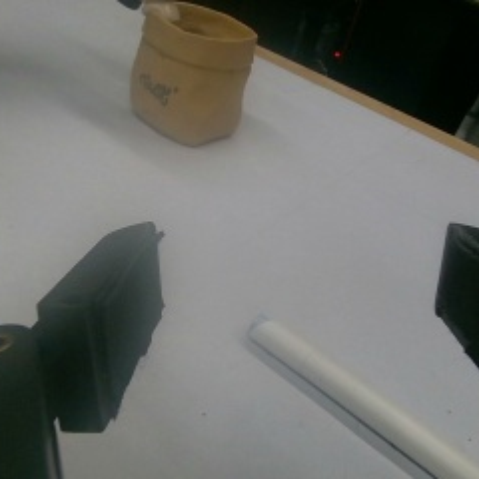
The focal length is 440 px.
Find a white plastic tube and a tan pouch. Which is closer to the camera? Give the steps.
White plastic tube: at (364, 404), depth ≈ 17.5 cm
Tan pouch: at (192, 60), depth ≈ 27.3 cm
Depths: 17.5 < 27.3
Closer: white plastic tube
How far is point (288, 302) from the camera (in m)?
0.217
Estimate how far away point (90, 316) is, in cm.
6.6
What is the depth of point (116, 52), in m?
0.418
